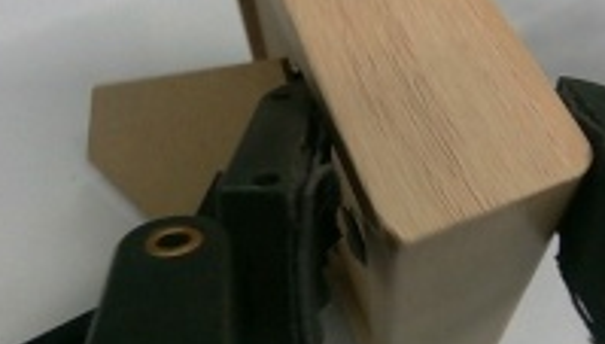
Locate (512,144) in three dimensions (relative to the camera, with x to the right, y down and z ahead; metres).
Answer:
(0.023, -0.003, 0.069)

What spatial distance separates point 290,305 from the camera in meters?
0.08

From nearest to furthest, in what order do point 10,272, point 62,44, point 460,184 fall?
point 460,184 → point 10,272 → point 62,44

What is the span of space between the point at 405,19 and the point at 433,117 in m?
0.01

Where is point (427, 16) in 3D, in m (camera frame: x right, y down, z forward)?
(0.015, -0.019, 0.079)

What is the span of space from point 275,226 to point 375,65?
22mm

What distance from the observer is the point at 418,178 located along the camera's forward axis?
69 mm

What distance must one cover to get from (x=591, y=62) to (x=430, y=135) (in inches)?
9.09

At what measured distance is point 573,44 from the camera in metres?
0.27

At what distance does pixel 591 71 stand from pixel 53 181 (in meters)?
0.21

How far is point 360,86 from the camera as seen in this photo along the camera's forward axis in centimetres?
7.5

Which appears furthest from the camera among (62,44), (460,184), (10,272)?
(62,44)

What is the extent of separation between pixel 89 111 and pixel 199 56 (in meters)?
0.05

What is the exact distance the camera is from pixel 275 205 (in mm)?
67

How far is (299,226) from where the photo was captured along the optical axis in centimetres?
7.1

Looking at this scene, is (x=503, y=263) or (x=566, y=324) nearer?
(x=503, y=263)

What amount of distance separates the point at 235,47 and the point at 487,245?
0.599ft

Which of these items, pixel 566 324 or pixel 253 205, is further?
pixel 566 324

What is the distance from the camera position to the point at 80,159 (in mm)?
206

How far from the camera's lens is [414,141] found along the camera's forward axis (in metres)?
0.07

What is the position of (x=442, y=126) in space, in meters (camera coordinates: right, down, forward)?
(0.016, -0.005, 0.071)

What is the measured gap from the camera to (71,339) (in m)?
0.07

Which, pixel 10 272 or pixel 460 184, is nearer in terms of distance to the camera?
pixel 460 184
